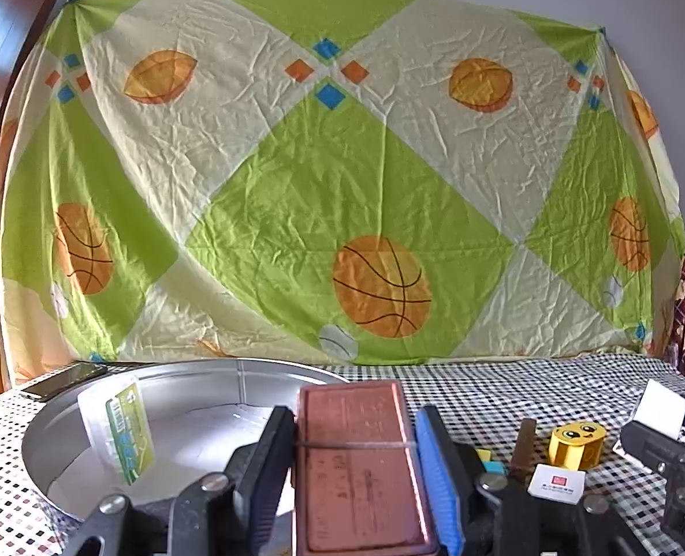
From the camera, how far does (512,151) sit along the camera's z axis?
0.54 m

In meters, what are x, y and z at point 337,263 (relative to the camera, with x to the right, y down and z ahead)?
(-0.007, -0.021, 0.527)

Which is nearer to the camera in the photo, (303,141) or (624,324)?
(303,141)

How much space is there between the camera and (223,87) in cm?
49.8

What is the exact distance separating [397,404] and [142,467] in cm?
21.5

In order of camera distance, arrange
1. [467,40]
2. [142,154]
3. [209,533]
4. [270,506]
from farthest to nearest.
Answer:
[467,40]
[142,154]
[270,506]
[209,533]

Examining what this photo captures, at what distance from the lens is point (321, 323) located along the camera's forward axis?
21.50 inches

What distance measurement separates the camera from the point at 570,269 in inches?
21.89

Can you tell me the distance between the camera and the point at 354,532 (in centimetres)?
7.9

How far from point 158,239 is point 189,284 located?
0.09 m

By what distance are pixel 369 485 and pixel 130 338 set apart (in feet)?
1.80

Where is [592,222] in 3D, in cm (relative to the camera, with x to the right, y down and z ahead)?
(47.9, -12.6, 55.7)

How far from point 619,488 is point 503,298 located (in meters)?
0.40

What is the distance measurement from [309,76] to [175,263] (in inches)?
14.54

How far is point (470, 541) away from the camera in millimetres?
55

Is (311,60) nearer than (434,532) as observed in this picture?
No

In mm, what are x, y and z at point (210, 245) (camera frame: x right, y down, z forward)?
(-202, -54, 518)

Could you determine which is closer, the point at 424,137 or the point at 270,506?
the point at 270,506

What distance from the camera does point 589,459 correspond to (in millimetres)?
221

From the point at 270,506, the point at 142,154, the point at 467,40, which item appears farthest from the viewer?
the point at 467,40

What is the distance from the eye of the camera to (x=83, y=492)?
0.17m

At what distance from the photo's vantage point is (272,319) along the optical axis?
0.54 m

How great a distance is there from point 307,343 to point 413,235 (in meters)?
0.24
